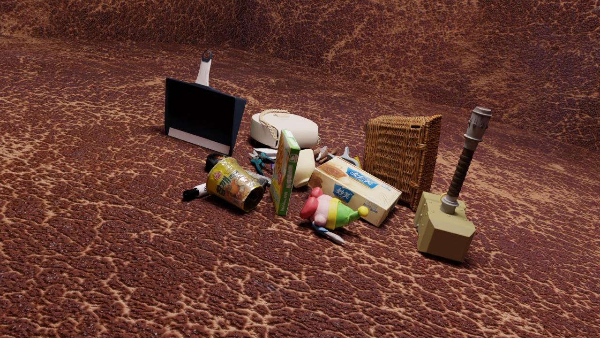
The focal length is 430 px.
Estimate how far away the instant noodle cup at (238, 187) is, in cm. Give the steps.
Edge pixels: (213, 166), (254, 207)
Actual size across the line of sight: about 13.3 cm
Size in pixels = sqrt((254 - 213)^2 + (207 - 166)^2) = 58 px
Distance = focal length * actual size / size in pixels = 430 * 13.3 / 58 = 98.6 cm
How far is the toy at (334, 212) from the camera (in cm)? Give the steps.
Edge pixels: (313, 188), (366, 216)
Actual size across the line of sight: about 13.4 cm
Size in pixels = sqrt((366 - 313)^2 + (216 - 188)^2) = 60 px
Distance = focal length * actual size / size in pixels = 430 * 13.4 / 60 = 96.0 cm
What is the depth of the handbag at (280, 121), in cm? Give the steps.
Edge pixels: (250, 129), (318, 128)
Actual size across the line of sight: about 22.5 cm
Size in pixels = sqrt((318 - 250)^2 + (129 - 128)^2) = 68 px
Distance = focal length * actual size / size in pixels = 430 * 22.5 / 68 = 142.3 cm
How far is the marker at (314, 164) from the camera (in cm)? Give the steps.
Edge pixels: (270, 166), (315, 166)
Actual size across the line of sight: about 13.2 cm
Size in pixels = 315 - 270 = 45 px
Distance = focal length * actual size / size in pixels = 430 * 13.2 / 45 = 126.1 cm
